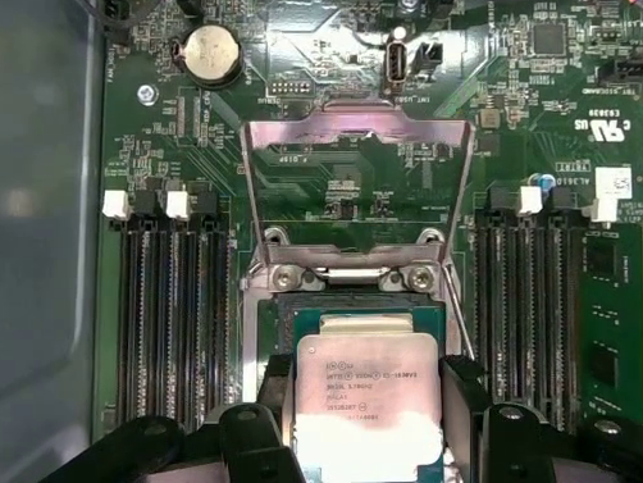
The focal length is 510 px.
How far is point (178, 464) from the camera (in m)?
0.099
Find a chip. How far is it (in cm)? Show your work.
Location: (547, 35)
Edges: (532, 39), (565, 39)
Apparent size = 565 - 532 = 33 px
True size: about 1.2 cm
Depth = focal length * true size / apparent size = 510 * 1.2 / 33 = 18.5 cm
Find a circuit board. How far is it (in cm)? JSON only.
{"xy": [603, 300], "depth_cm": 16.1}
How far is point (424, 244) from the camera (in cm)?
17.9
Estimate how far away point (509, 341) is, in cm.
17.6
